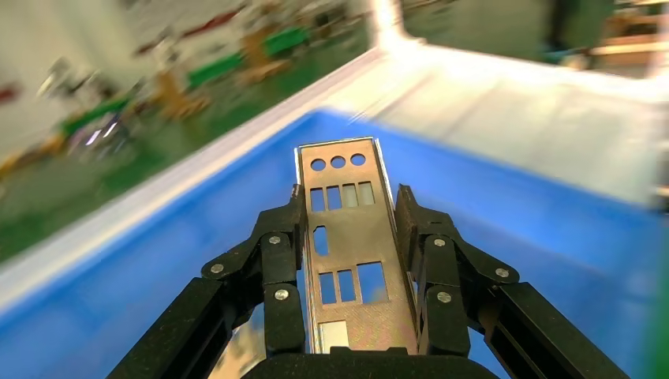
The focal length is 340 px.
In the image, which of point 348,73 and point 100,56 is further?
point 100,56

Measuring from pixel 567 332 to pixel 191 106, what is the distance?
3.35m

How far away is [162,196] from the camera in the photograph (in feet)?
1.61

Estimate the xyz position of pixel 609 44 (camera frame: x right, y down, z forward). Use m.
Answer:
(1.259, -0.685, 1.562)

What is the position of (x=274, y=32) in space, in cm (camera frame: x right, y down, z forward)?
(-61.5, -161.7, 343.5)

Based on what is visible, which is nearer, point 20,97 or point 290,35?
point 20,97

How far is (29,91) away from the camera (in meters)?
2.49

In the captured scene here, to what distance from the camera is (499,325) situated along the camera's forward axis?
0.10 meters

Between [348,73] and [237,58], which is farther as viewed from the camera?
[237,58]

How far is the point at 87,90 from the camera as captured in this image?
2.70m

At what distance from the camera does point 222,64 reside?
10.648 ft

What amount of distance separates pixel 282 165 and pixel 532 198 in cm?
28.8

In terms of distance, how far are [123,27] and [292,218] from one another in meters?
3.35

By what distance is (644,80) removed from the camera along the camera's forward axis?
523mm

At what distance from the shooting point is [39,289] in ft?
0.90

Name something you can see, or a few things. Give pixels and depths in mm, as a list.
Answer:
- tray floor [566,286]: 299 mm

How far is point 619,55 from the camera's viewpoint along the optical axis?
1.47m

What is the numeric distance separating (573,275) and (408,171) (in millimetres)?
194
